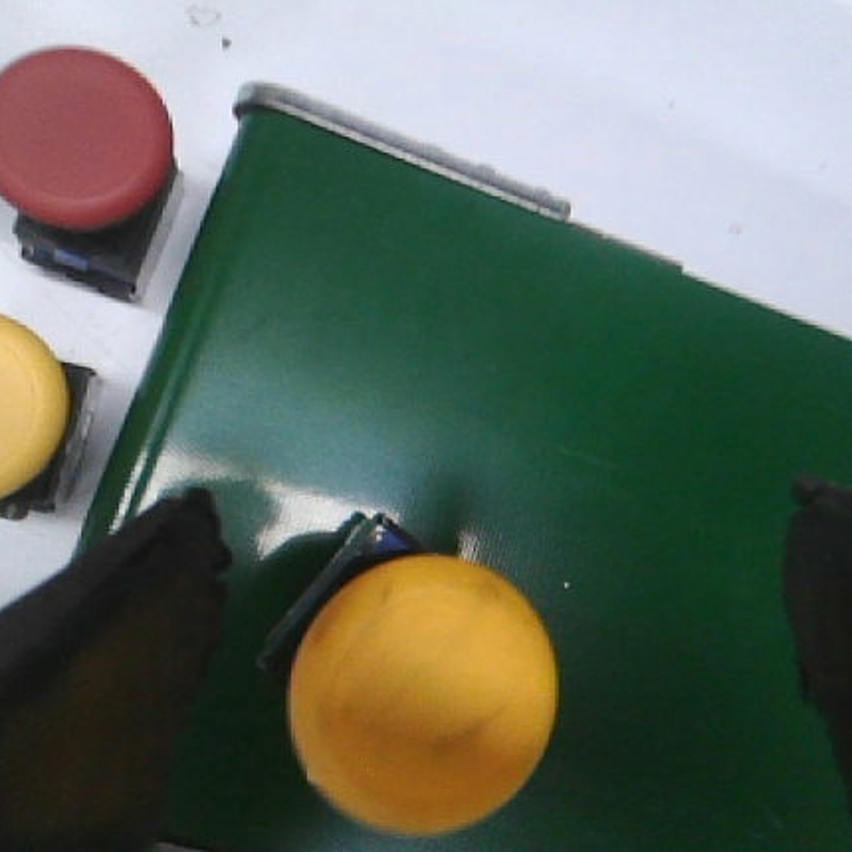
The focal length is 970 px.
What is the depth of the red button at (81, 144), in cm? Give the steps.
Actual size ≈ 3.8 cm
Opposite edges: (6, 69), (142, 205)
Size in pixels = sqrt((142 - 6)^2 + (205 - 69)^2) = 192 px
Depth = focal length * actual size / size in pixels = 970 * 3.8 / 192 = 19.2 cm
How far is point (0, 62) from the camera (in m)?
0.269
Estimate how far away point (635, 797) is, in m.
0.217
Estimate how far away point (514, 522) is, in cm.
22.0
